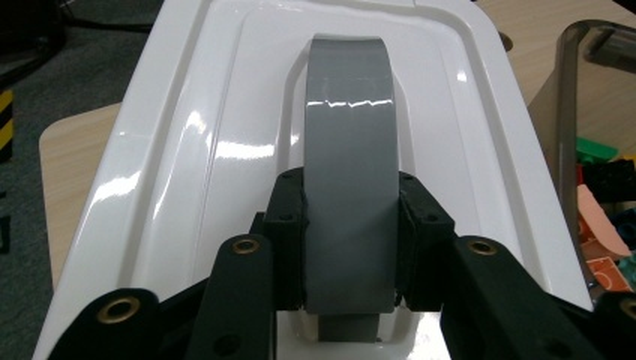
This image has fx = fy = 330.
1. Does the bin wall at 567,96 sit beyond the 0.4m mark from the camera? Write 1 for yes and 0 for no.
0
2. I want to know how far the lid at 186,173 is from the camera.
0.111m
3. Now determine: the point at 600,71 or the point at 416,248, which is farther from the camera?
the point at 600,71
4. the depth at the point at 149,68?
0.121m
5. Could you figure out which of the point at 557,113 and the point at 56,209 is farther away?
the point at 56,209
